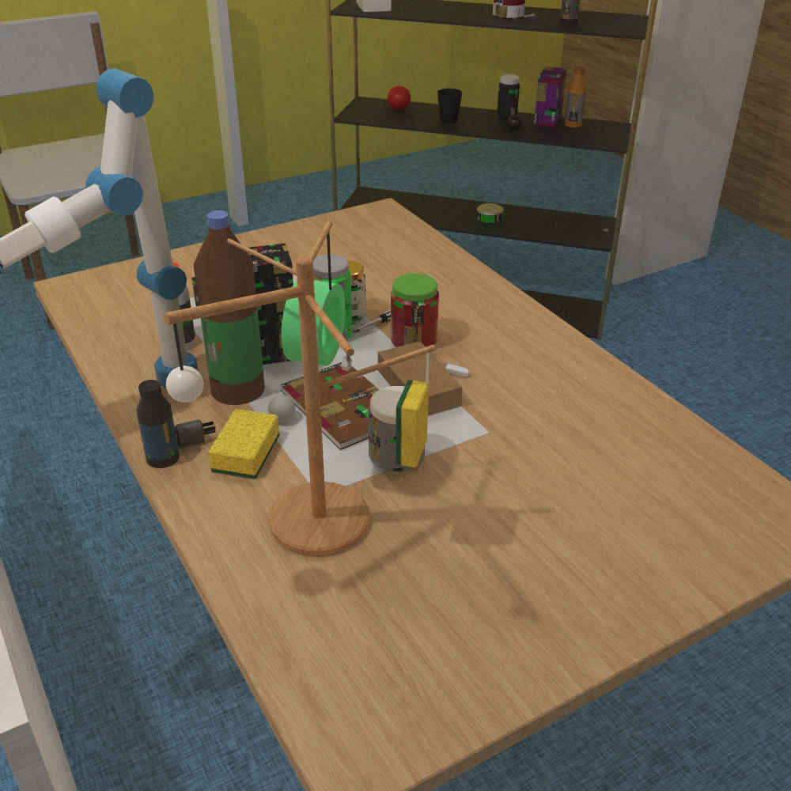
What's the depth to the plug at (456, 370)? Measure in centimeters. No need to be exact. 154
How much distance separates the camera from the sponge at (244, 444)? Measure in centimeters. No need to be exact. 133
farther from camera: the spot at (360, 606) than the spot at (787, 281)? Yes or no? no
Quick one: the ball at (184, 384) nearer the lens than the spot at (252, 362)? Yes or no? yes
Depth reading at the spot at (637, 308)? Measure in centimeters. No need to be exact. 310
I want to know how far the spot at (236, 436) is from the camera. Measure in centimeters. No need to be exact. 134
